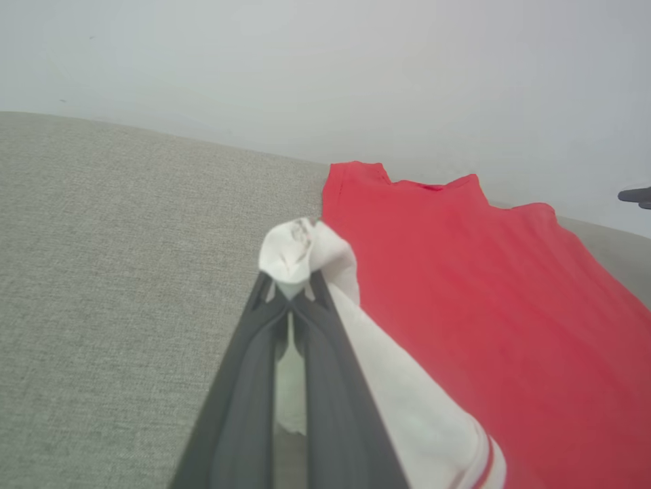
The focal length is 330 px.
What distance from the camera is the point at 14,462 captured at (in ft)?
0.412

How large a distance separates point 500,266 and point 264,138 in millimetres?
418

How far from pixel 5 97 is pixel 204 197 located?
0.502m

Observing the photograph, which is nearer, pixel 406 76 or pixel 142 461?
pixel 142 461

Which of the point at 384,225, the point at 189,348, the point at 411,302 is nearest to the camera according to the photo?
the point at 189,348

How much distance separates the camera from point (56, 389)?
0.148 metres

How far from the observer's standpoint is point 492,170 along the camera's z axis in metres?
0.648

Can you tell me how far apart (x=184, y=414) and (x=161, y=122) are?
517 mm

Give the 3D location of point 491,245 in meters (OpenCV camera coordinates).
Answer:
(0.171, 0.001, 0.353)

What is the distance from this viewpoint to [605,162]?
65.7 centimetres

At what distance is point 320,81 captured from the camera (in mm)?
514

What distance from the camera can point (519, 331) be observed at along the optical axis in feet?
0.864

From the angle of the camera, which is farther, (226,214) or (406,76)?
(406,76)

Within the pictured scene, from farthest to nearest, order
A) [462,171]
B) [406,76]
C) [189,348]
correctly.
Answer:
[462,171], [406,76], [189,348]

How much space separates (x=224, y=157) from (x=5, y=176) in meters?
0.194

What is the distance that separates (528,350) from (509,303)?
0.151 feet

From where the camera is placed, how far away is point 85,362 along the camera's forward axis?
160 millimetres

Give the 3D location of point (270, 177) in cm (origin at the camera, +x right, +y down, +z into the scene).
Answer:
(-5.9, -7.1, 34.7)

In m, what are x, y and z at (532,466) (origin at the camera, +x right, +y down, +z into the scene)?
(0.113, 0.122, 0.186)

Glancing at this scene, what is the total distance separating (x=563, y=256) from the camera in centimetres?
37.3

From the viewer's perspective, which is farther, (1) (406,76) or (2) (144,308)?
(1) (406,76)

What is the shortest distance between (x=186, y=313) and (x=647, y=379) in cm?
34.2

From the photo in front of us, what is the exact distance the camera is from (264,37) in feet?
1.533
